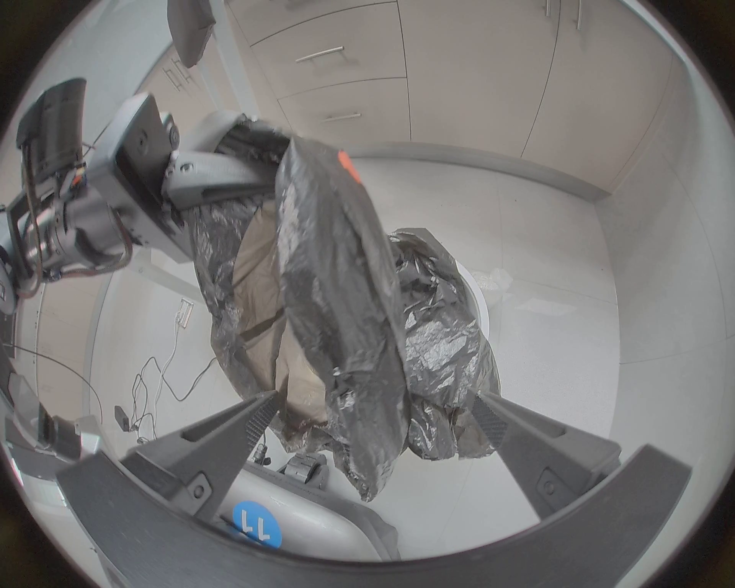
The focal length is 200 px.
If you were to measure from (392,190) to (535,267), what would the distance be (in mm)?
531

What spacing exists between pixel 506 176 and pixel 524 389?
2.395ft

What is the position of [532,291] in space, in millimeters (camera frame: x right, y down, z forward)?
(458, -10, 451)

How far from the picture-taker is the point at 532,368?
394 mm

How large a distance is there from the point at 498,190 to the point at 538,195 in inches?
6.78

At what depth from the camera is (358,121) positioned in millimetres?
541

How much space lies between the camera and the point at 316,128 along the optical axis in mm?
592

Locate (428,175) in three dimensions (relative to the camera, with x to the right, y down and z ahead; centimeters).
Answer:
(22.6, -44.2, 64.6)

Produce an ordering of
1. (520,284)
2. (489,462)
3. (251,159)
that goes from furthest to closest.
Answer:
1. (520,284)
2. (489,462)
3. (251,159)

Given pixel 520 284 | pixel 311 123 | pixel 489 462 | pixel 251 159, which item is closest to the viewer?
pixel 251 159

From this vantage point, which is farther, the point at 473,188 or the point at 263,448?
the point at 473,188

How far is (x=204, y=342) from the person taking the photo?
59.3 cm

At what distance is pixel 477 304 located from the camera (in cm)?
24.4

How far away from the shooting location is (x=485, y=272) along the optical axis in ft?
1.63

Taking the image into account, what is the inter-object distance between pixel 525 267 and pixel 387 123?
2.048 feet

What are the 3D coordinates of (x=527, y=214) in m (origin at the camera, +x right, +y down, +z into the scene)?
(0.535, -0.269, 0.523)

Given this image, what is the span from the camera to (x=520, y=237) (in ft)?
1.66

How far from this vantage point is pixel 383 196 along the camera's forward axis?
64.7 centimetres

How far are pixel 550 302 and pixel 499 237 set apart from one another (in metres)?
0.24

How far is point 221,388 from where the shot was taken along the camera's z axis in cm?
52.2

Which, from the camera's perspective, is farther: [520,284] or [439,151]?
[439,151]

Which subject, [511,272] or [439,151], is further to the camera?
[439,151]

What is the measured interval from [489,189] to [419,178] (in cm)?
25.6
